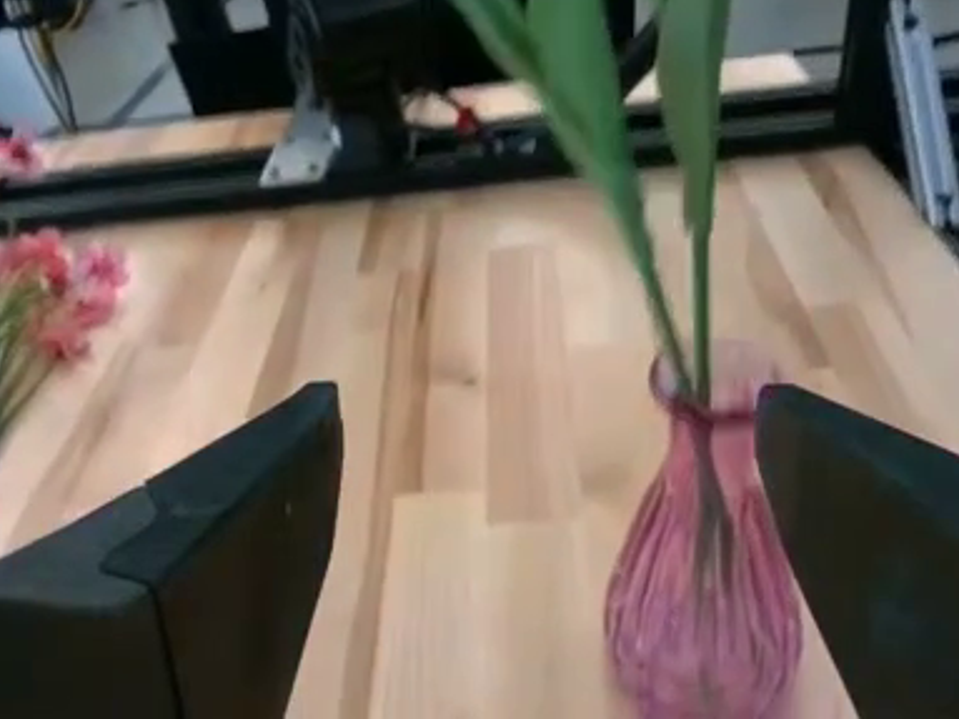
<question>Give me the in-plane correction for aiming the gripper at the vase at pixel (x=704, y=615). Answer in m.</question>
<answer>0.059 right, then 0.129 down</answer>
<question>If we only count the gripper's forward direction, how far is the vase at pixel (x=704, y=615) from the fingertips, in m?</question>
<answer>0.104</answer>
